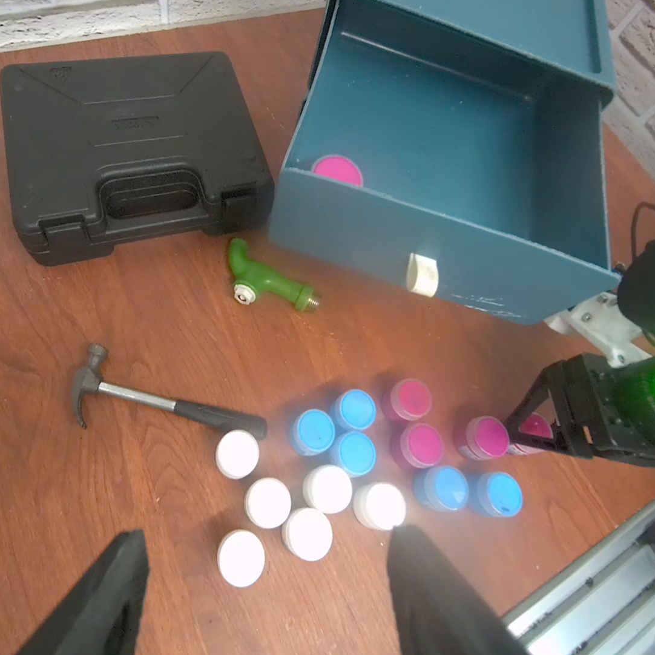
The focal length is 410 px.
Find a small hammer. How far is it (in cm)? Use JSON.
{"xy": [165, 405], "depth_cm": 35.4}
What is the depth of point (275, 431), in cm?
37.0
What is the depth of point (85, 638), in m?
0.063
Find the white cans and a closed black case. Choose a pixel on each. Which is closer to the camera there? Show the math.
White cans: pixel (269, 502), depth ≈ 31.4 cm
Closed black case: pixel (126, 144), depth ≈ 38.4 cm
Comparison: 31.4 < 38.4
Closer: white cans
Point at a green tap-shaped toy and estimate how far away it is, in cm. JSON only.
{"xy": [266, 279], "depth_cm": 40.0}
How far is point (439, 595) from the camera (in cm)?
7.0
